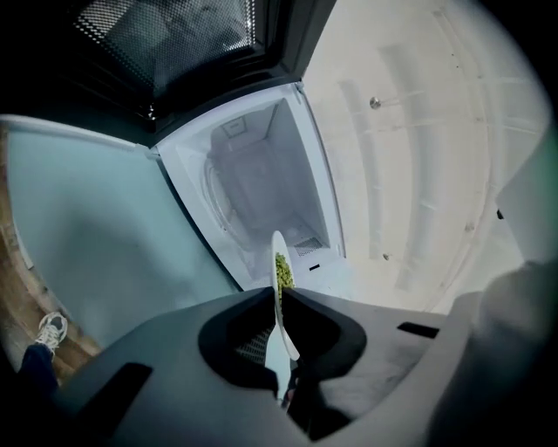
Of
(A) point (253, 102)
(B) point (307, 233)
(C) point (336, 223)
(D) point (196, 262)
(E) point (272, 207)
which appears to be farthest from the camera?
(E) point (272, 207)

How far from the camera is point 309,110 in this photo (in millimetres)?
157

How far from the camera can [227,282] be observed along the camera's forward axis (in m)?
0.241

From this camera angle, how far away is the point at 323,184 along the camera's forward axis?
207 mm

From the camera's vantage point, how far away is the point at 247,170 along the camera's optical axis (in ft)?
1.400

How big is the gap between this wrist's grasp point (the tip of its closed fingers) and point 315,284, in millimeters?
180

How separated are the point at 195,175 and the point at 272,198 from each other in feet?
0.982

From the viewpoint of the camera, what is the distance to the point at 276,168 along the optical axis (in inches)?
16.95

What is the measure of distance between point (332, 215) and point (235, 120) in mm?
272

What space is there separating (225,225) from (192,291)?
0.429 feet

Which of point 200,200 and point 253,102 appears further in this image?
point 200,200

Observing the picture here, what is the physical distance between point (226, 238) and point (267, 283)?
134 mm

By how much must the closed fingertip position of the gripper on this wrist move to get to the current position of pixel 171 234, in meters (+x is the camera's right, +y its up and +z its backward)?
(-0.158, 0.039, -0.045)

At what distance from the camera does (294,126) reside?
0.571 feet

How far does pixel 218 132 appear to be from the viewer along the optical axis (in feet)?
0.770

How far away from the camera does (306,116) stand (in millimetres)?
161

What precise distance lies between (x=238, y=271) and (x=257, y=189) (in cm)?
29.8

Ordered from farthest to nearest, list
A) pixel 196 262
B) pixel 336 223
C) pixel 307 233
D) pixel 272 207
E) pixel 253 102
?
pixel 272 207 > pixel 307 233 > pixel 336 223 > pixel 196 262 > pixel 253 102

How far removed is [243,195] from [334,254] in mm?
349

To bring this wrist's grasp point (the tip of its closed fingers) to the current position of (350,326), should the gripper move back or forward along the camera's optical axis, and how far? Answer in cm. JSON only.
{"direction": "back", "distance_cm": 6.0}

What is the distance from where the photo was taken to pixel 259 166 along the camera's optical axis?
0.426m

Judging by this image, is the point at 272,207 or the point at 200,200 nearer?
the point at 200,200

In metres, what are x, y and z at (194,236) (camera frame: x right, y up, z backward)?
(-0.145, -0.021, -0.207)

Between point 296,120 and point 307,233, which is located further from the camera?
point 307,233

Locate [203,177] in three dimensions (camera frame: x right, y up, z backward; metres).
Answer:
(-0.139, 0.086, -0.219)

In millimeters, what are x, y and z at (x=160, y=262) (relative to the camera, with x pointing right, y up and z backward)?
(-136, -44, -120)

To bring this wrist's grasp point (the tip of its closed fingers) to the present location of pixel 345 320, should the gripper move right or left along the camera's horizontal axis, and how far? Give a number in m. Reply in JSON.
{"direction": "right", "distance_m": 0.027}
